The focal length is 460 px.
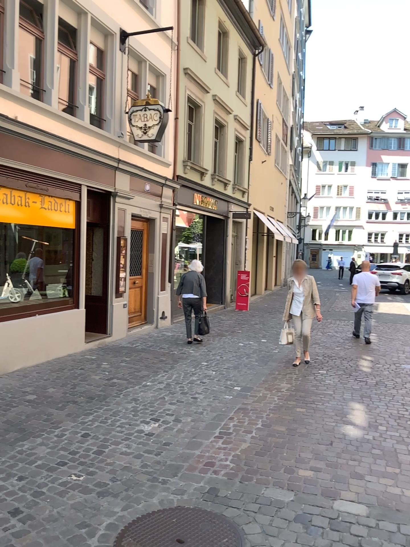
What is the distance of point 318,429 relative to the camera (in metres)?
4.23

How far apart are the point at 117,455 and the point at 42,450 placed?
0.59 m

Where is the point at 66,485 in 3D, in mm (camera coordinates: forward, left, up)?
(3104, 951, -1451)

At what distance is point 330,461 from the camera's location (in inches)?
140

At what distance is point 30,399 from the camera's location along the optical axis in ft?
15.5

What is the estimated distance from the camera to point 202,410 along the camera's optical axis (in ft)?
15.4

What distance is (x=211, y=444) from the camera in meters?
3.86

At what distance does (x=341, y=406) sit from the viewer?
4910 millimetres

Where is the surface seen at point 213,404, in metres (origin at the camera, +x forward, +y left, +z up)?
(4.90, -0.08, -1.42)

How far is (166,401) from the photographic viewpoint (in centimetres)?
492

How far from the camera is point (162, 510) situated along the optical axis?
286 cm

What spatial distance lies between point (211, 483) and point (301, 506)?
0.64 m

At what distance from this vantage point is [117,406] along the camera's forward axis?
470cm

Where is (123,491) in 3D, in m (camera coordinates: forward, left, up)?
(3.06, 0.55, -1.47)
